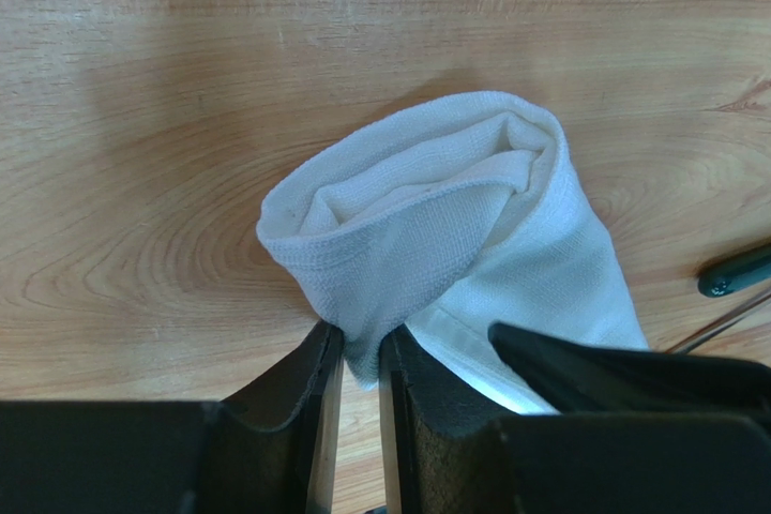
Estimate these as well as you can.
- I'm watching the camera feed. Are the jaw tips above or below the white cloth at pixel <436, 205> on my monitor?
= below
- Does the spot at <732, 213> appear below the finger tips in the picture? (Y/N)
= N
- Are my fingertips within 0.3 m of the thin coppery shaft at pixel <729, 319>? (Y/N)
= Y
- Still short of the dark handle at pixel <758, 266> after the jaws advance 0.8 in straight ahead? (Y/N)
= Y
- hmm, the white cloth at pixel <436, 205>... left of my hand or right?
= right
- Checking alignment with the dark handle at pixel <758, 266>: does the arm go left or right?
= right
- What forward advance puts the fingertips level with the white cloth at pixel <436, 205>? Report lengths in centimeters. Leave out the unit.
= 0.6
